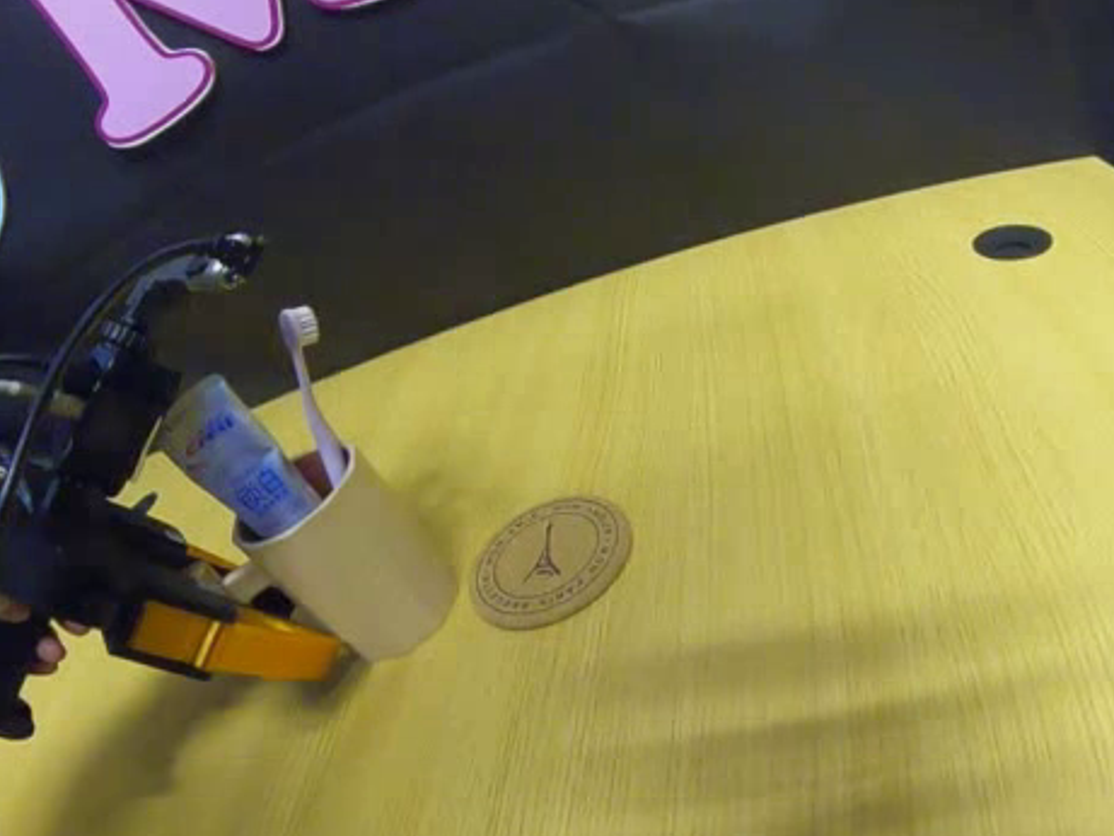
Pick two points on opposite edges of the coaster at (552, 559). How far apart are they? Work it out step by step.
Physical size ≈ 9.1 cm
Edges: (476, 607), (625, 518)
Size in pixels = √((625 - 476)² + (607 - 518)²) = 174 px
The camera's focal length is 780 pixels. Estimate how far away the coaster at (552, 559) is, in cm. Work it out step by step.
Depth = focal length × physical size / size in pixels = 780 × 9.1 / 174 = 40.8 cm
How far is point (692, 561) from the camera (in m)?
0.35
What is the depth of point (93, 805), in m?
0.41
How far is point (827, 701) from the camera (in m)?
0.26
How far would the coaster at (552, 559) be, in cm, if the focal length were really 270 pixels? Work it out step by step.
Depth = focal length × physical size / size in pixels = 270 × 9.1 / 174 = 14.1 cm
